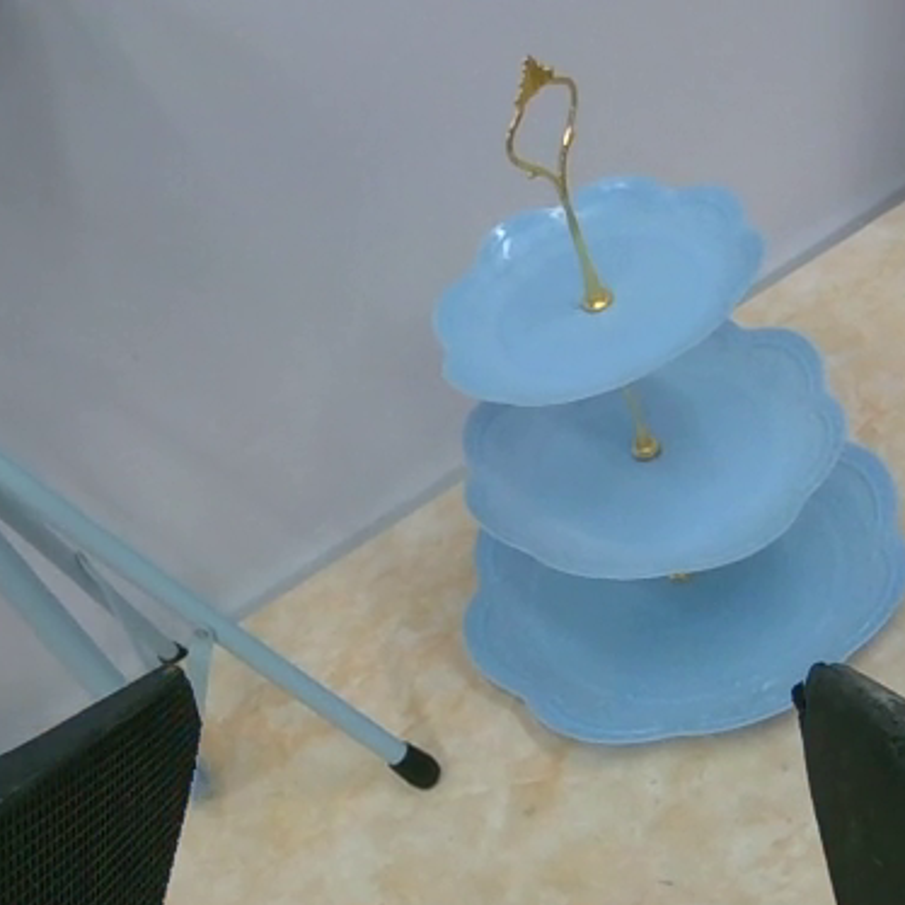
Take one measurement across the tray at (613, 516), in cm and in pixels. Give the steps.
Real span ~ 18.9 cm
Opposite edges: (482, 525), (838, 407)
Apparent span = sqrt((838 - 482)**2 + (525 - 407)**2) = 375 px
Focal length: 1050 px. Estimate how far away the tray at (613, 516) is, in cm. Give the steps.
Depth = focal length * real span / apparent span = 1050 * 18.9 / 375 = 52.9 cm
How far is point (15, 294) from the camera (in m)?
0.588
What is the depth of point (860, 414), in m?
0.680
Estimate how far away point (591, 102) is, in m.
0.693
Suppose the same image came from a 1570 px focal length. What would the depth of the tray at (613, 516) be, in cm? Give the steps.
Depth = focal length * real span / apparent span = 1570 * 18.9 / 375 = 79.1 cm
